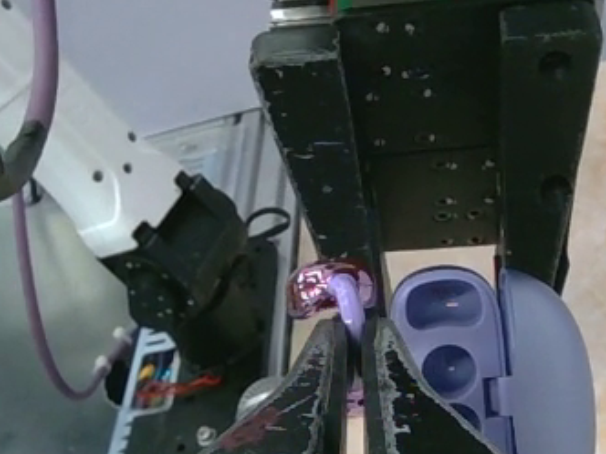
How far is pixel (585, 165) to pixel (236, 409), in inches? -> Estimated: 13.0 inches.
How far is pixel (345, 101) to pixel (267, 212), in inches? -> Estimated: 20.8 inches.
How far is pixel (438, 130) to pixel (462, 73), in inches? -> Estimated: 0.8 inches.
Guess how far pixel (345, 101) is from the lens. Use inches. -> Looks like 7.1 inches.
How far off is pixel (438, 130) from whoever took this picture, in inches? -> About 8.0 inches.
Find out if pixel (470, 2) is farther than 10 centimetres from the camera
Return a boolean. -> true
